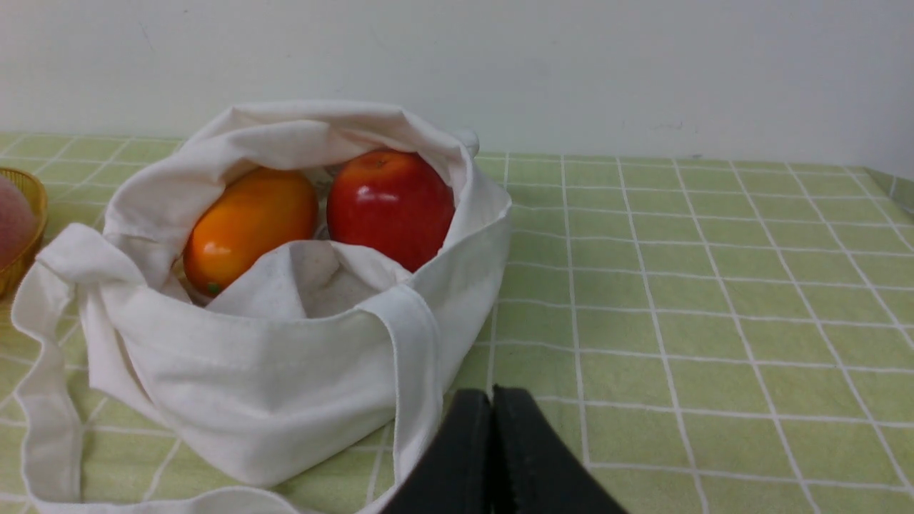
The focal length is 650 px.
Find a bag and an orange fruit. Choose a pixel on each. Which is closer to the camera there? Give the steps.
Bag: at (274, 372), depth ~ 26.5 cm
Orange fruit: at (261, 216), depth ~ 34.9 cm
Compare the depths: 26.5 < 34.9
Answer: bag
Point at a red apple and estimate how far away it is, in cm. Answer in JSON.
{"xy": [391, 198], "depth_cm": 35.2}
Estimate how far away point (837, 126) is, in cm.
51.9
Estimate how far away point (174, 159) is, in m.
0.337
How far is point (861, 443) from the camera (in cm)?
31.0
